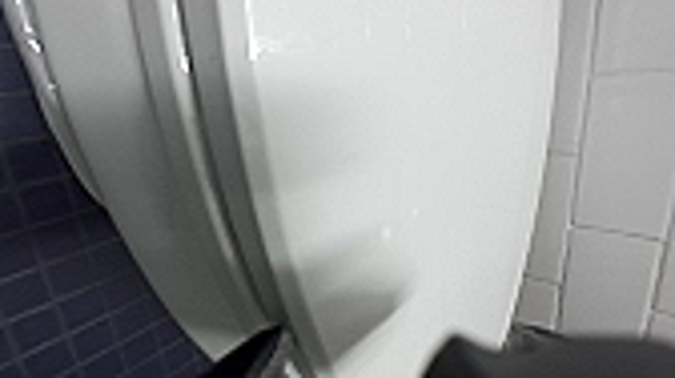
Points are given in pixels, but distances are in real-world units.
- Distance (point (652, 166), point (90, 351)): 715 millimeters
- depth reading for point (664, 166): 342 millimeters
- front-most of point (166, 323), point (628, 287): point (628, 287)
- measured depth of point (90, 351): 504 millimeters
